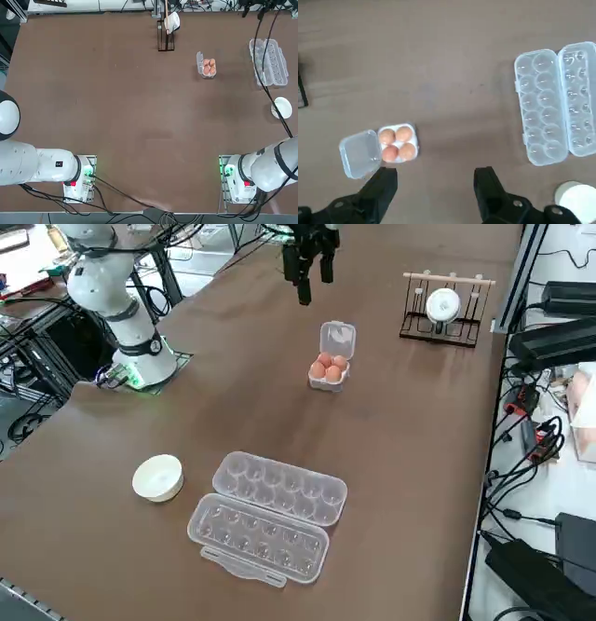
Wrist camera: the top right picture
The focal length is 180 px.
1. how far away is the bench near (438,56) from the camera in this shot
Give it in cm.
48.6 cm
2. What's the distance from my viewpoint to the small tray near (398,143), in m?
0.488 m
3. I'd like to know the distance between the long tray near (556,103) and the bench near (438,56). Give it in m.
0.340 m
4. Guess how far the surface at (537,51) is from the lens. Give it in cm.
45.0 cm
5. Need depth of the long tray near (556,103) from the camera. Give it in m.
0.476 m
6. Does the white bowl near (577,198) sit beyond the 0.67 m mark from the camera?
no
